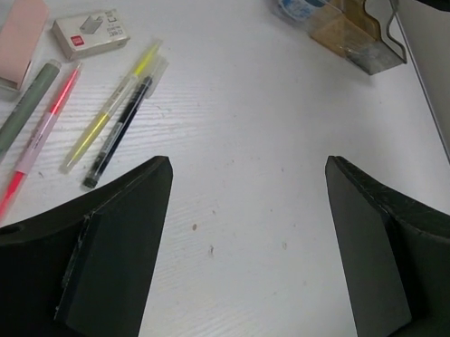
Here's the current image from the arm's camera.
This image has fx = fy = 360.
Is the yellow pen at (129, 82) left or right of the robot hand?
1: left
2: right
1
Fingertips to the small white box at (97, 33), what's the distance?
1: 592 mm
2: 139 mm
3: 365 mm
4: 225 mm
4
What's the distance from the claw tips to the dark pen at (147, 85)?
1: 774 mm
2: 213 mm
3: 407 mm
2
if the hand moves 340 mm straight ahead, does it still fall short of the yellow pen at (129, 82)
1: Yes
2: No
2
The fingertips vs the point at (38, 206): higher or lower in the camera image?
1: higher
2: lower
1
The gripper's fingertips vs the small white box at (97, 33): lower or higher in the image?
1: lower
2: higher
1
